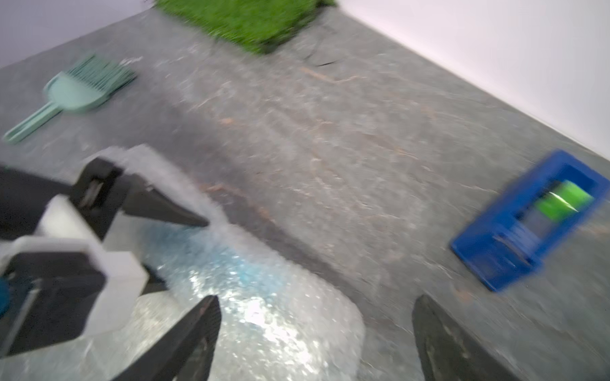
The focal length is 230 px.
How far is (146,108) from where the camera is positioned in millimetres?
411

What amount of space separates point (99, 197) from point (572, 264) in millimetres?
467

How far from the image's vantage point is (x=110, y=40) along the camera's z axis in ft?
1.724

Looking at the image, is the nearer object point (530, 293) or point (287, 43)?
point (530, 293)

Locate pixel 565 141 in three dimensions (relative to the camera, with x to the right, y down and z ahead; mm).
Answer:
(384, -67, 319)

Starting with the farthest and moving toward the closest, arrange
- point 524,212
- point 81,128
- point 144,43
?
point 144,43, point 81,128, point 524,212

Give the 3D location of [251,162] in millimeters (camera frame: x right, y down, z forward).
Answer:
(-79, -40, 342)

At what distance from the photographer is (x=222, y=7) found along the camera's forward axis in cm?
50.6

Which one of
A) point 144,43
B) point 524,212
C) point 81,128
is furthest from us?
point 144,43

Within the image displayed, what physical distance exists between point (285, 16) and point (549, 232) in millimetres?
544

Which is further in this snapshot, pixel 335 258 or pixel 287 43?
pixel 287 43

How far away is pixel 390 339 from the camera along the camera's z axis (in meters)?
0.230

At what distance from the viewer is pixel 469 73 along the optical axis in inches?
15.37

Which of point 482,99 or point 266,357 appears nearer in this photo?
point 266,357

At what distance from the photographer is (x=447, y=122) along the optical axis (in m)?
0.350

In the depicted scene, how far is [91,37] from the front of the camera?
53.5 centimetres

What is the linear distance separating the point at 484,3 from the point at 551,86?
155 mm

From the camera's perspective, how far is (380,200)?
298 millimetres

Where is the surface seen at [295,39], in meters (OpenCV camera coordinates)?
(-0.019, -0.301, 0.479)

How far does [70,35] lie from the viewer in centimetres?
49.6

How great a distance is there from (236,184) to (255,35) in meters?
0.309

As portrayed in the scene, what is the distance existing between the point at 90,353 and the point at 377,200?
351mm

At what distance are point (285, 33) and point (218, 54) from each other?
0.146 m
